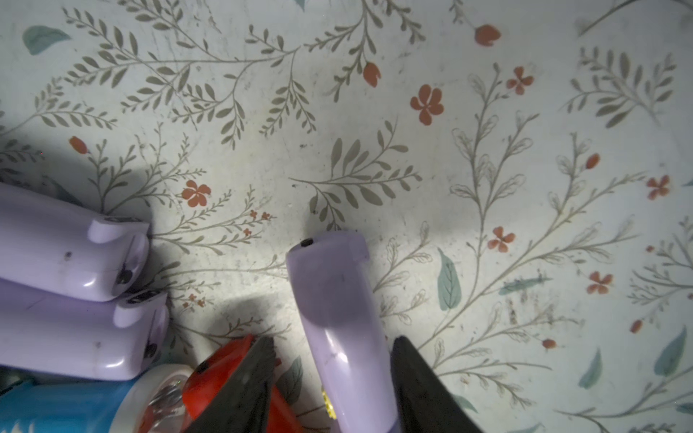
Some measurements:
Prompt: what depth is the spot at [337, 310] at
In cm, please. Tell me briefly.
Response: 10.3 cm.

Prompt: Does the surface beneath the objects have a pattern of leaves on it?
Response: Yes, it does.

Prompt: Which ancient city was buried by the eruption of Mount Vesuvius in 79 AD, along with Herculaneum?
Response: Pompeii

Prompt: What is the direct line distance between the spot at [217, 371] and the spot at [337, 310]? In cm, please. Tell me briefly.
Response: Looks like 7.0 cm.

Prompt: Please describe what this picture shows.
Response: A dark two-fingered gripper is positioned around a lilac object on a surface with a botanical print, with other lilac, red and blue objects to the left.

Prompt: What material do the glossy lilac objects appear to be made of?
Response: They appear to be made of smooth plastic.

